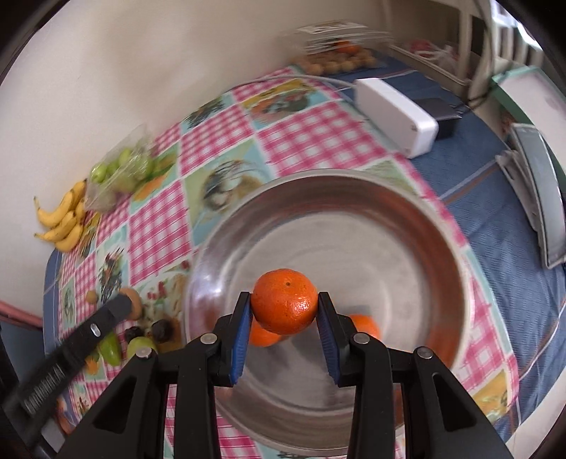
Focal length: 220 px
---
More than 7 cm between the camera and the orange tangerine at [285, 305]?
Yes

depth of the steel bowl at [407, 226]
15.9 cm from the camera.

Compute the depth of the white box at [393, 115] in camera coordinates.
I'd say 18.0 cm.

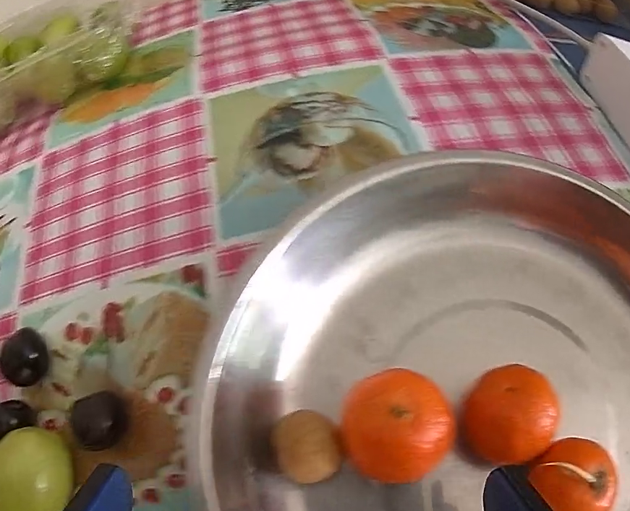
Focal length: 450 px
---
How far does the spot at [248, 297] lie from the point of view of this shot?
About 16.4 cm.

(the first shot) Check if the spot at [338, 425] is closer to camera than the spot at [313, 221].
Yes

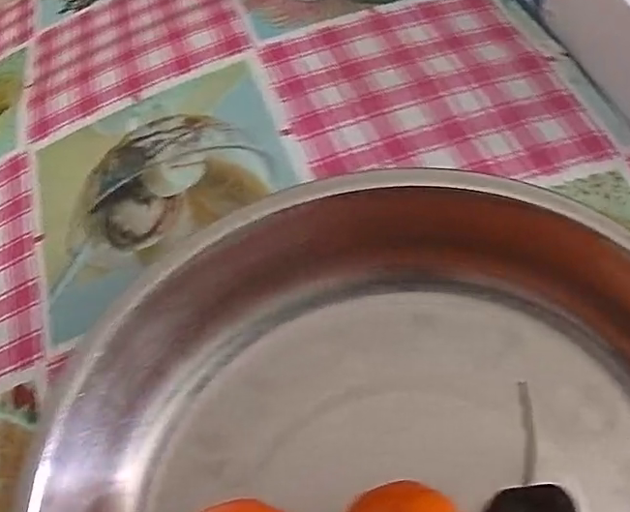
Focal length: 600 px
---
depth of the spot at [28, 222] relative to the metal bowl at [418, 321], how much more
Depth difference is 6.0 cm.

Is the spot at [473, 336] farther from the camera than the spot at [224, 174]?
No

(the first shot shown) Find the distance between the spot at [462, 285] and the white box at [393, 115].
My estimate is 18.0 cm.

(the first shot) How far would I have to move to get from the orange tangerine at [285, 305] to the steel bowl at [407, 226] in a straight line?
Straight line: 12.5 cm.

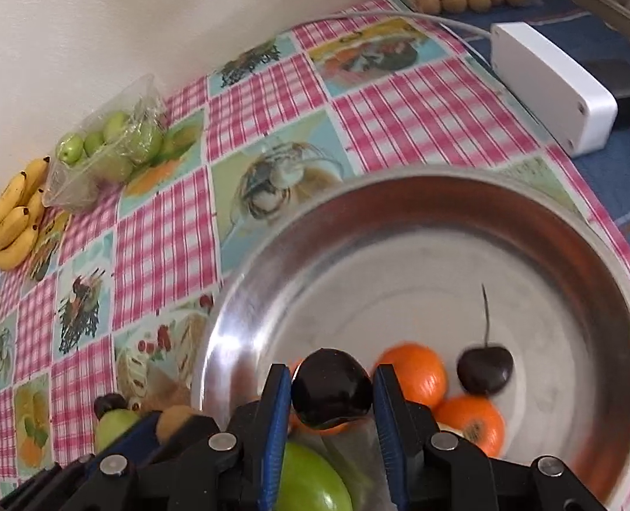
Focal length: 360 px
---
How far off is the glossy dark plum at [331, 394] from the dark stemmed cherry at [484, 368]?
Close to 7.8 cm.

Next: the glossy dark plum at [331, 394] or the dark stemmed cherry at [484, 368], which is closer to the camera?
The glossy dark plum is nearer the lens.

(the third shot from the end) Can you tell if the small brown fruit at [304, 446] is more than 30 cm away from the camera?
No

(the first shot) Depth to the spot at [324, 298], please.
Estimated at 11.0 cm.

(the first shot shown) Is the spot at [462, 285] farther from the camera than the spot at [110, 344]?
No

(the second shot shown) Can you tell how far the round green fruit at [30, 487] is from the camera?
It's roughly 13.3 cm from the lens.

